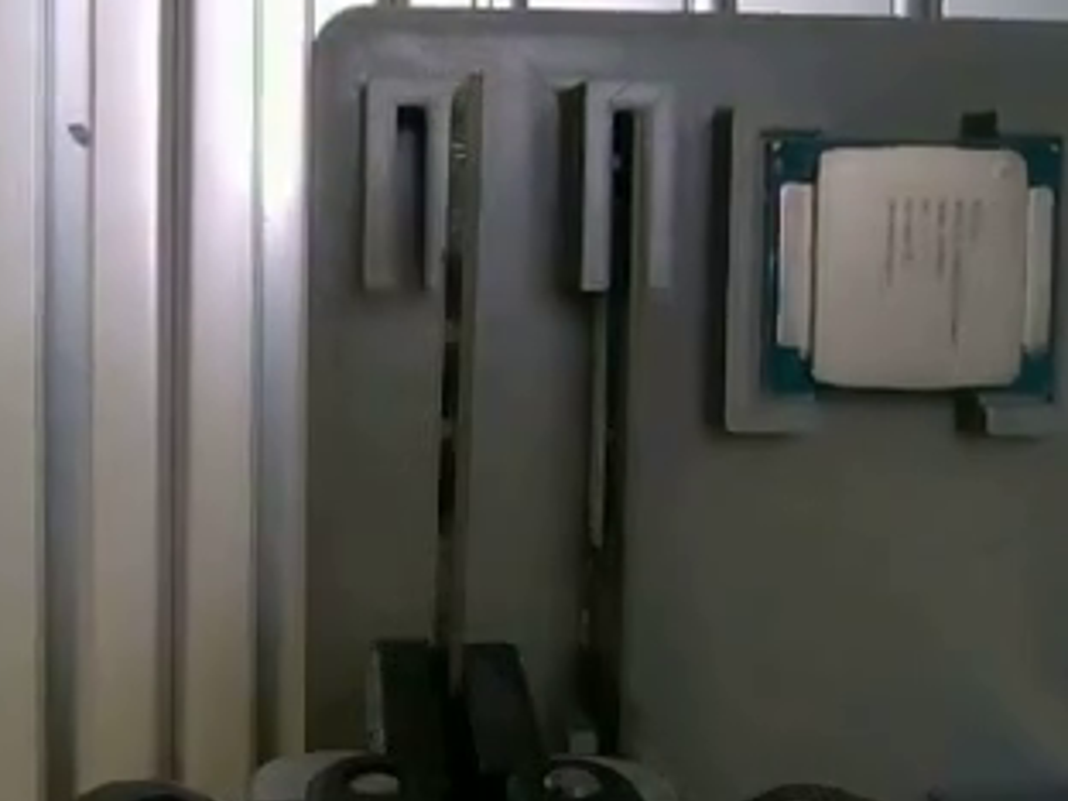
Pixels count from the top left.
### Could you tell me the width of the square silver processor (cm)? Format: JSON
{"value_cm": 4.9}

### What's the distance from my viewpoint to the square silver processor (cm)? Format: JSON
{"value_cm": 23.3}

